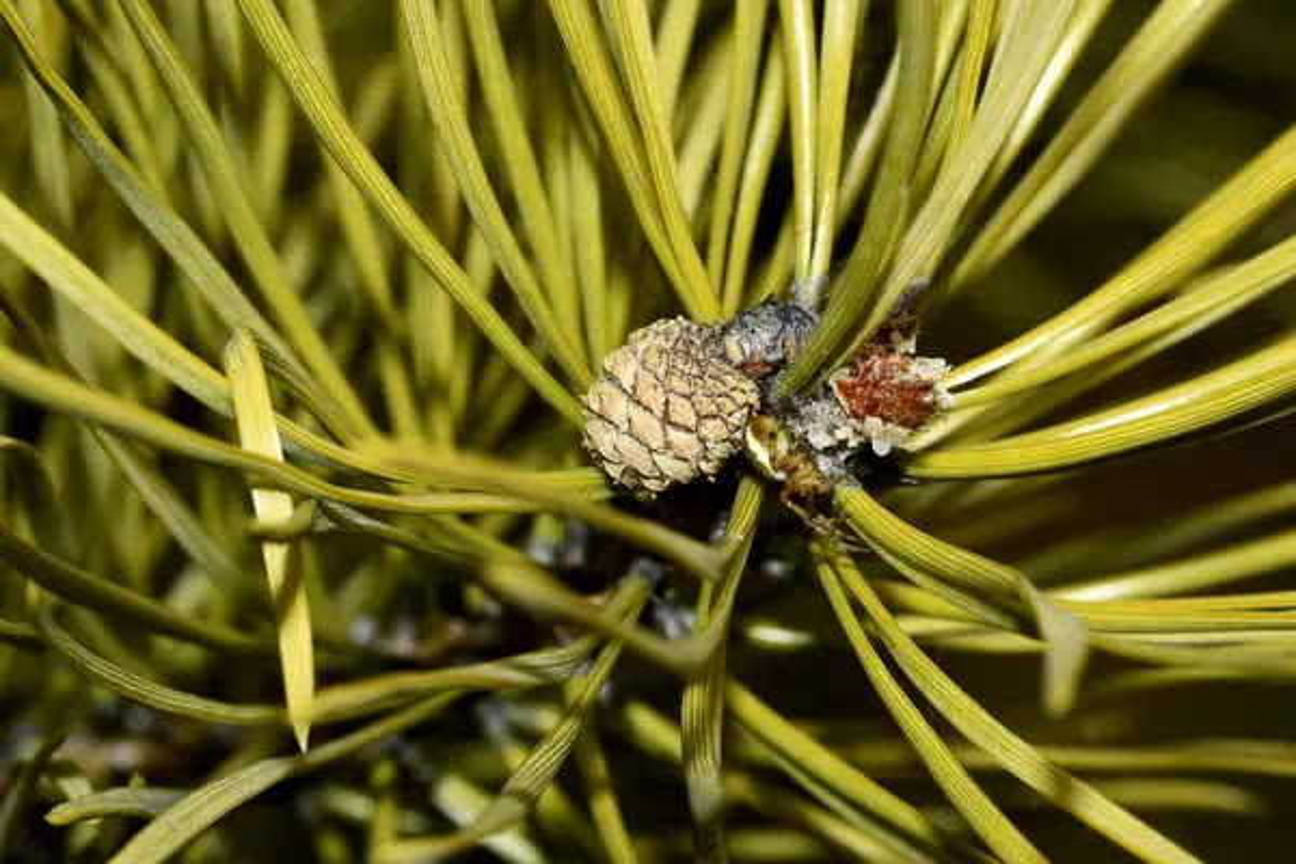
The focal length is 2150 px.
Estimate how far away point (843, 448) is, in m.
0.135
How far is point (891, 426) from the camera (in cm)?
13.4
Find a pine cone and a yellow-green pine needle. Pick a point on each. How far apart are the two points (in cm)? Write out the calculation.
Pine cone: pixel (668, 407), depth ≈ 13.4 cm
Yellow-green pine needle: pixel (275, 554), depth ≈ 12.2 cm
Difference across the image ≈ 2.4 cm
Depth difference = 13.4 − 12.2 = 1.2 cm
Distance = √(difference across the image² + depth difference²) = √(2.4² + 1.2²) = 2.7 cm
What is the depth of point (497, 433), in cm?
16.8
